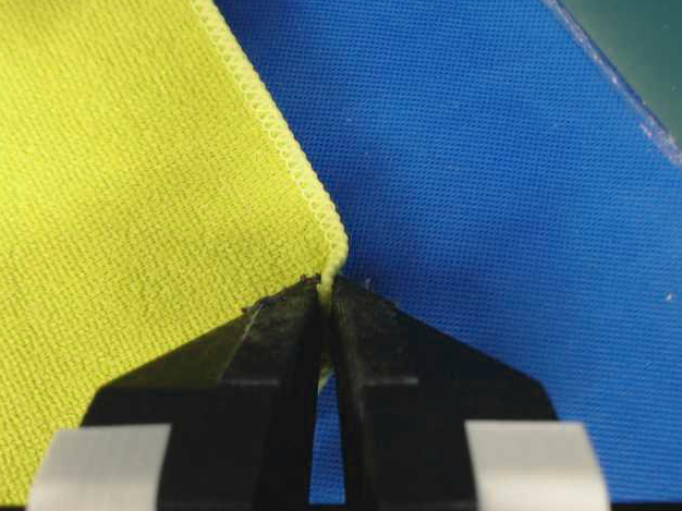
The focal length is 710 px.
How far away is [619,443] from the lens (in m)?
0.158

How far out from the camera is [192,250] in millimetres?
168

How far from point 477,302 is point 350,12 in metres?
0.076

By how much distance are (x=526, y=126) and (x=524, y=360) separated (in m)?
0.055

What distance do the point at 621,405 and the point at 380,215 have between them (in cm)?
6.9

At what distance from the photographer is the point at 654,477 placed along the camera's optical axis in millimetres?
156

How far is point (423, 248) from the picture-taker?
16.4 cm

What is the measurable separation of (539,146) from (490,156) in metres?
0.012

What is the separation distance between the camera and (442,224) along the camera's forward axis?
165 mm

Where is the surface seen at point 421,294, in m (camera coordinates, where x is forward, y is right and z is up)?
(0.165, 0.019, -0.009)

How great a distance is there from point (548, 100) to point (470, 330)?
57mm

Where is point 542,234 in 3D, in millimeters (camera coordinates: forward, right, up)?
(164, 46, 5)

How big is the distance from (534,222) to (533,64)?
38 millimetres

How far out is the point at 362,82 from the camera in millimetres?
170

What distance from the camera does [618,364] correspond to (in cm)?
16.0

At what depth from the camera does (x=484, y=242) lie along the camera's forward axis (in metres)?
0.164

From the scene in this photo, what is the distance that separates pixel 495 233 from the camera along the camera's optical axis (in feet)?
0.539

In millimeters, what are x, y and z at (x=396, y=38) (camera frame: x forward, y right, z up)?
(172, 13, 52)
